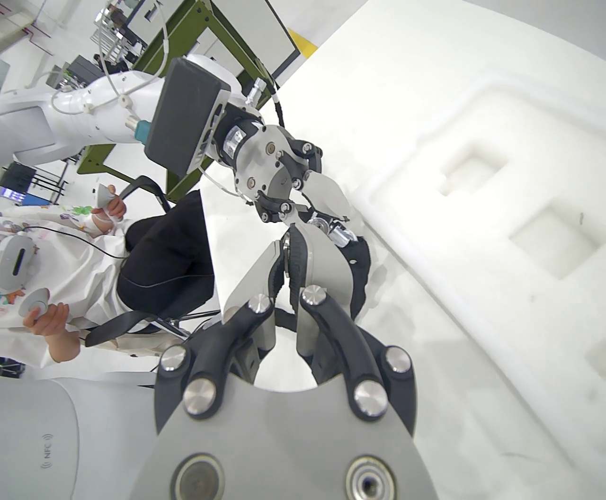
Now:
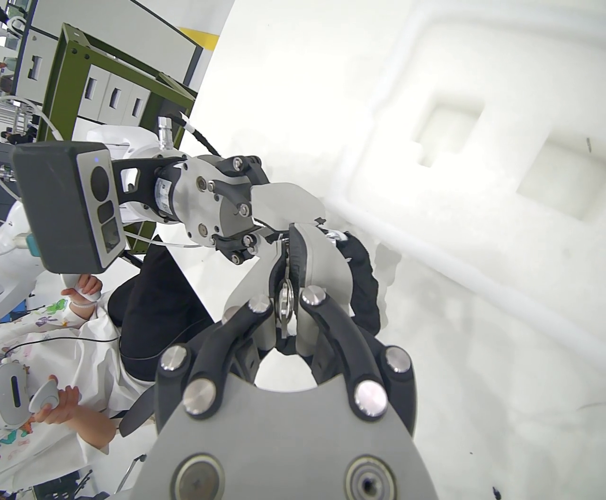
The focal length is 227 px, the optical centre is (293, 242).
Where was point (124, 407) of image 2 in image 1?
[98, 321]
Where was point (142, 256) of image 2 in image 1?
[172, 204]
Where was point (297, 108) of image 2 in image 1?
[360, 121]
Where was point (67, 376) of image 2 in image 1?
[66, 272]
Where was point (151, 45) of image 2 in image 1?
[258, 33]
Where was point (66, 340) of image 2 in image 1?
[80, 241]
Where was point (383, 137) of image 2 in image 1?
[419, 162]
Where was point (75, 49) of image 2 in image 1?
[200, 9]
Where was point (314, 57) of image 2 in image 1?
[390, 87]
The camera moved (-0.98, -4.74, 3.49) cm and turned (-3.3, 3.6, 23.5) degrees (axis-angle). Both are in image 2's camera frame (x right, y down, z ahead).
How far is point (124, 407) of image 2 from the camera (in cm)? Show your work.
Same point in image 1: (98, 321)
Lens distortion: too large to triangulate
Depth ≈ 63.3 cm
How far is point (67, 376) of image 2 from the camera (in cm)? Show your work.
Same point in image 1: (66, 272)
Lens distortion: too large to triangulate
Depth ≈ 57.0 cm
